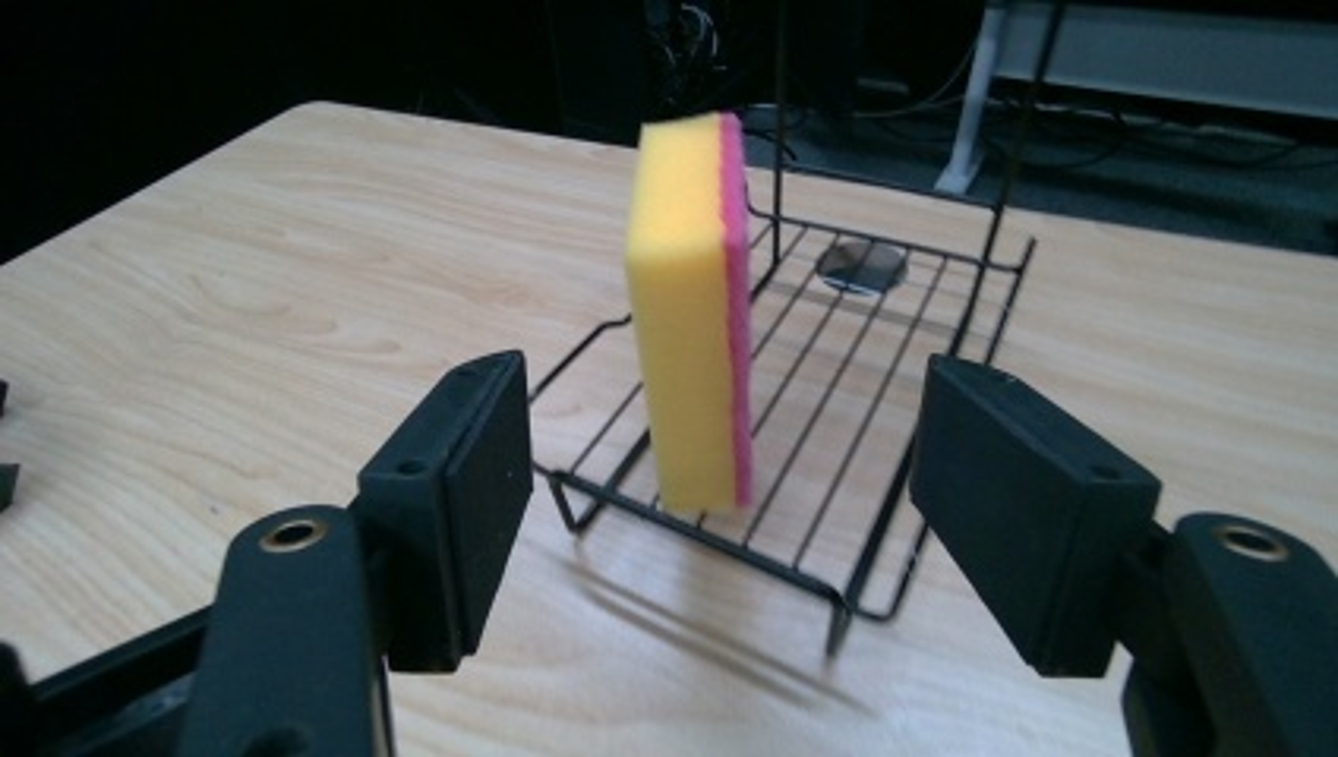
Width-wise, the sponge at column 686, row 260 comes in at twenty-nine millimetres.
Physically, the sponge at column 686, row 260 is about one hundred twenty-one millimetres in length.
